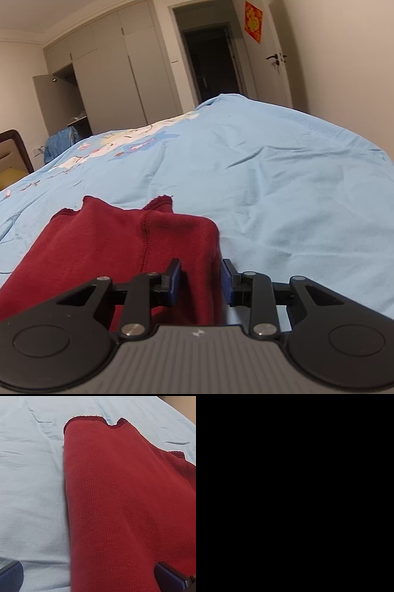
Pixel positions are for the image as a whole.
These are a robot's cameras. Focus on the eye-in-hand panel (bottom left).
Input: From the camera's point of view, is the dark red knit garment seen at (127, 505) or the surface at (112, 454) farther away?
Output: the surface at (112, 454)
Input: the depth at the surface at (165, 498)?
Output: approximately 0.18 m
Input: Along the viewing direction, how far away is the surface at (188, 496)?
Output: approximately 0.20 m
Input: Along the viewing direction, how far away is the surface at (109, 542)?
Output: approximately 0.12 m
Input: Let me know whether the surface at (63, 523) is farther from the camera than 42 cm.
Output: no
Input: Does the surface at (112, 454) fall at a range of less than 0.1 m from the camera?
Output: no
